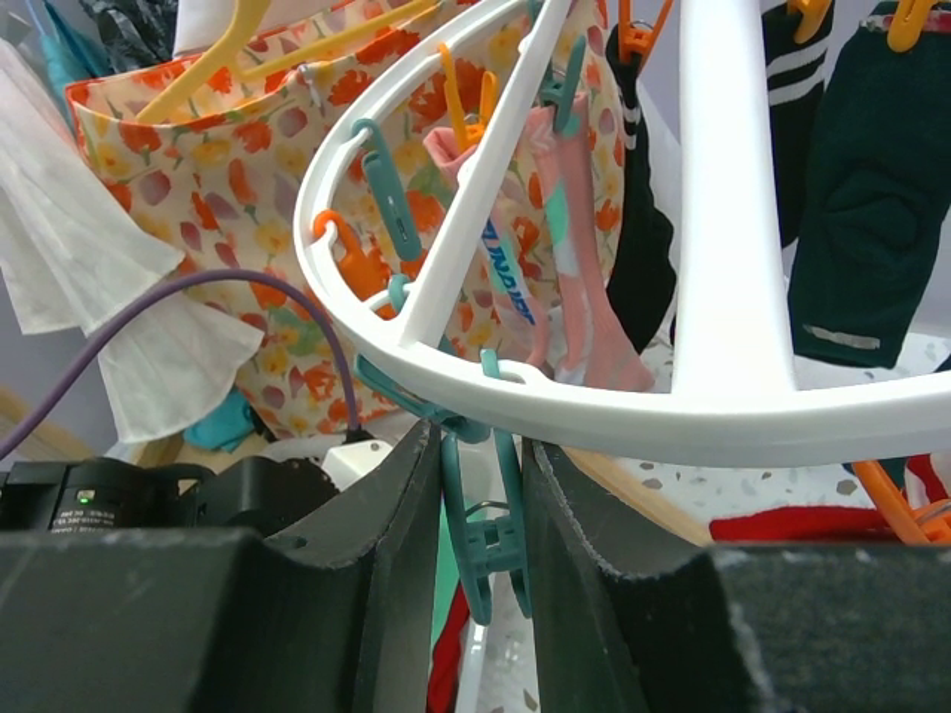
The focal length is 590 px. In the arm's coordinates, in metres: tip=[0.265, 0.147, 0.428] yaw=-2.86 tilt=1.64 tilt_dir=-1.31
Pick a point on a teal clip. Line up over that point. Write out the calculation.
Teal clip: pixel (486, 545)
Going straight down, the gripper lands at: (481, 435)
Gap right in the image ≈ -0.001 m
Gap up in the image ≈ -0.026 m
Image right, in the arm's axes = (cos(yaw), sin(yaw)) = (cos(-2.86), sin(-2.86)) = (-0.961, -0.278)
Image up, in the arm's axes = (-sin(yaw), cos(yaw)) = (0.278, -0.961)
Move = gap right · image right + gap up · image up = -0.001 · (-0.961, -0.278) + (-0.026) · (0.278, -0.961) = (-0.006, 0.025) m
New position = tip + move = (0.265, 0.147) + (-0.006, 0.025) = (0.259, 0.172) m
Distance to move = √((-0.006)² + 0.025²) = 0.026 m
Already lined up (within 0.02 m)? 0.026 ≥ 0.02, so no
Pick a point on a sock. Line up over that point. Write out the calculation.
Sock: pixel (880, 159)
Going straight down, the gripper lands at: (481, 435)
Gap right in the image ≈ 0.211 m
Gap up in the image ≈ 0.223 m
Image right, in the arm's axes = (cos(yaw), sin(yaw)) = (cos(-2.86), sin(-2.86)) = (-0.961, -0.278)
Image up, in the arm's axes = (-sin(yaw), cos(yaw)) = (0.278, -0.961)
Move = gap right · image right + gap up · image up = 0.211 · (-0.961, -0.278) + 0.223 · (0.278, -0.961) = (-0.141, -0.273) m
New position = tip + move = (0.265, 0.147) + (-0.141, -0.273) = (0.124, -0.126) m
Distance to move = √((-0.141)² + (-0.273)²) = 0.307 m
Already lined up (within 0.02 m)? 0.307 ≥ 0.02, so no
